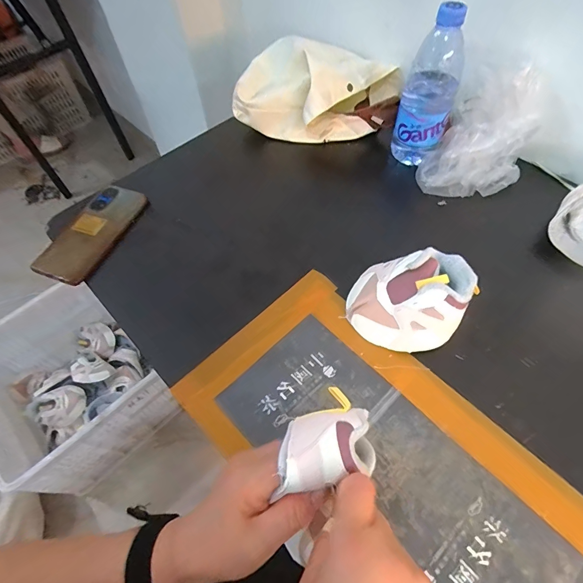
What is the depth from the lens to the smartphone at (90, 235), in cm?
49.5
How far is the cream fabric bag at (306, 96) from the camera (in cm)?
58.6
